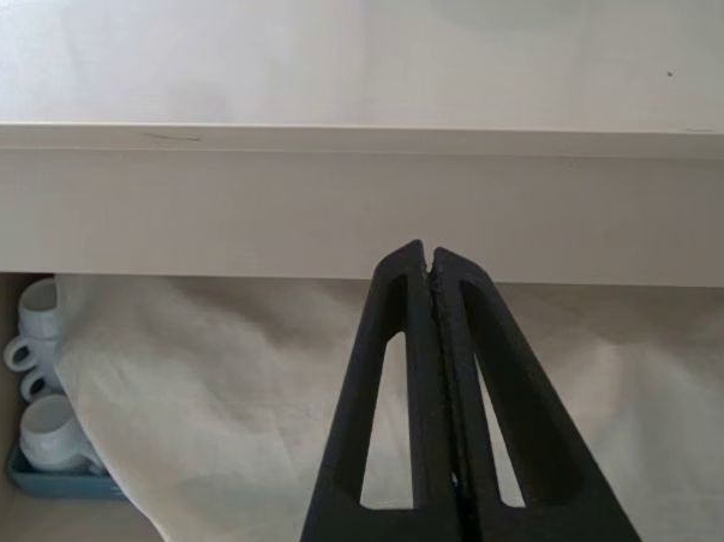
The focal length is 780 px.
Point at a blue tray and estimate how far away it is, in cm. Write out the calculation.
Pixel: (58, 486)
Edges: (6, 463), (111, 499)
Span in the image = √((111 − 6)² + (499 − 463)²) = 111 px
Physical span ≈ 11.0 cm
Distance = focal length × physical span / span in the image = 780 × 11.0 / 111 = 77.3 cm
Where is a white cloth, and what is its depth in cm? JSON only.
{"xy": [202, 357], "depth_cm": 70.7}
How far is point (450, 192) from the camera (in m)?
0.399
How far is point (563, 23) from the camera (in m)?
0.455
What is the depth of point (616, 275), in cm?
43.4
